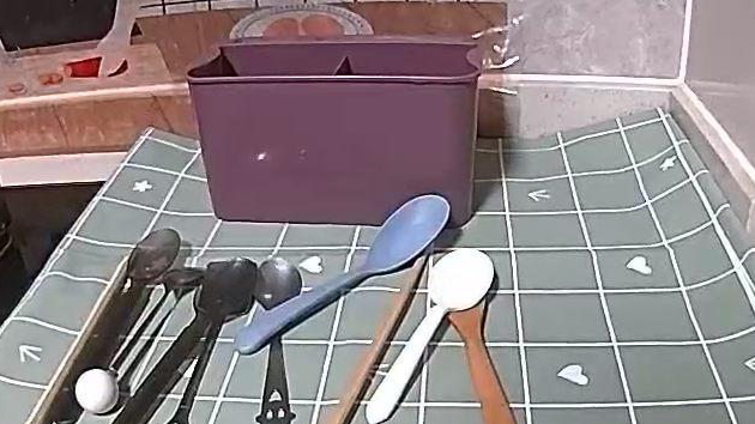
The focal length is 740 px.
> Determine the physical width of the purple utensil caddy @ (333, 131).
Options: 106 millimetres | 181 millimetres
181 millimetres
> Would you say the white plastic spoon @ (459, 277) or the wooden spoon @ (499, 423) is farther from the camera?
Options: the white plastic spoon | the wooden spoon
the white plastic spoon
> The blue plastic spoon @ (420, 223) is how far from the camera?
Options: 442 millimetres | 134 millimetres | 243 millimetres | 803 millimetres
442 millimetres
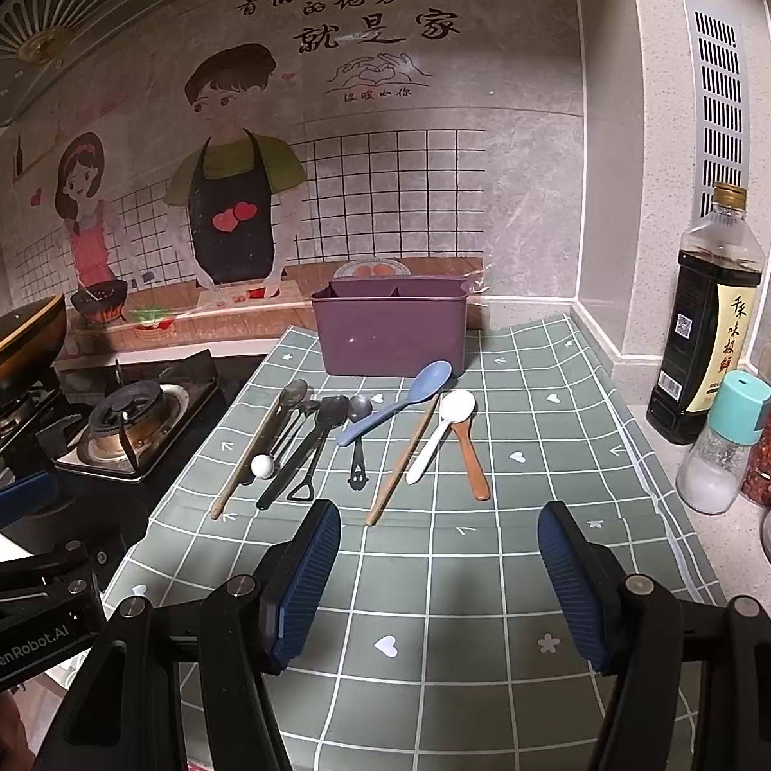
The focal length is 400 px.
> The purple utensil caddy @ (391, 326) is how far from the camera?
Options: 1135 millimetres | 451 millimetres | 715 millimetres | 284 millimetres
451 millimetres
